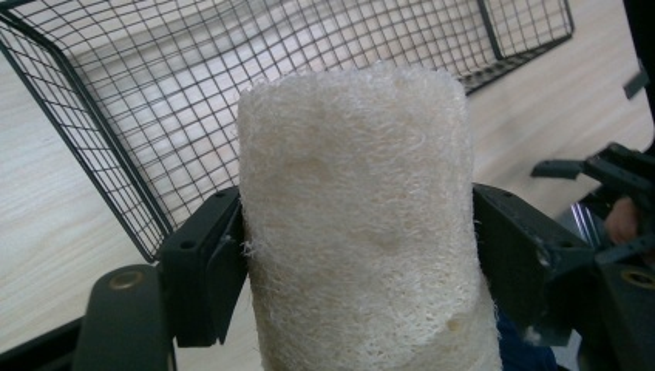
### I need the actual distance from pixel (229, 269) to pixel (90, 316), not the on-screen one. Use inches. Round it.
About 1 inch

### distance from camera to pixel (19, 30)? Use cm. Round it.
About 20 centimetres

